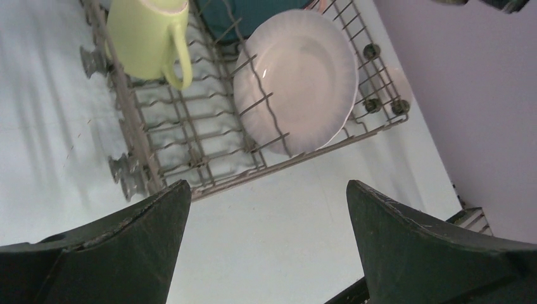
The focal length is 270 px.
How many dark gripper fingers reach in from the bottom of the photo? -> There are two gripper fingers.
Along the direction of approach, how far does the white round plate at 297,76 lie ahead of the tips? Reply in plain English. -> Still 0.220 metres.
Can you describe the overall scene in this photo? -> A metal dish rack stands on a white surface and holds some crockery, including a light green mug and a white plate. Two dark gripper fingers reach in from the bottom of the view. A plain, pale wall or surface fills the upper right.
left or right to line up w/ the white round plate at 297,76? Reply in plain English. -> I'd say right.
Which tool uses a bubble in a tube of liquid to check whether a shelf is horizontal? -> A spirit level
